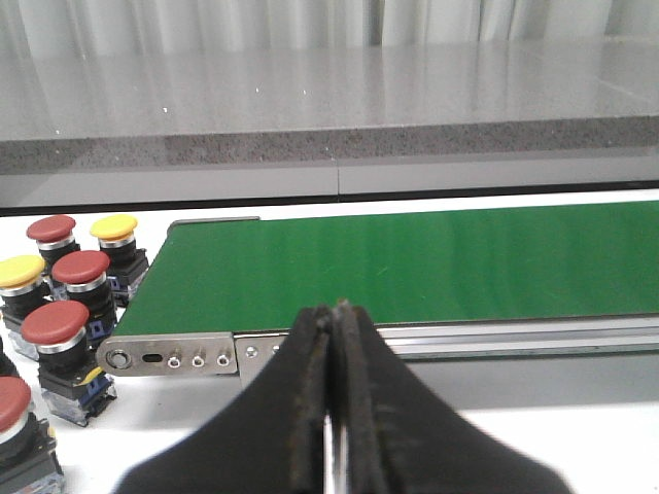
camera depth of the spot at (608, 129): 56.8 centimeters
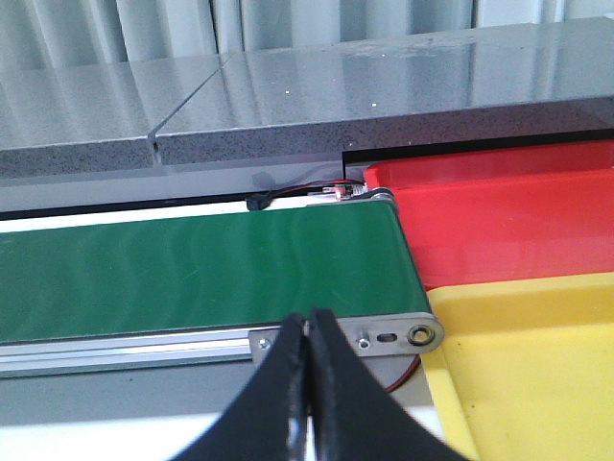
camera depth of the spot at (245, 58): 100.4 centimeters
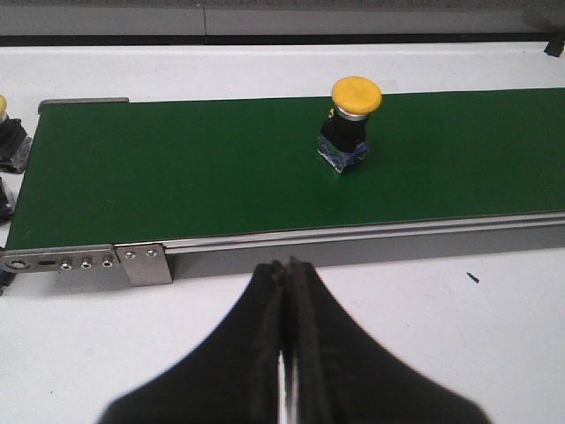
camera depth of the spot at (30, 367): 32.9 centimeters
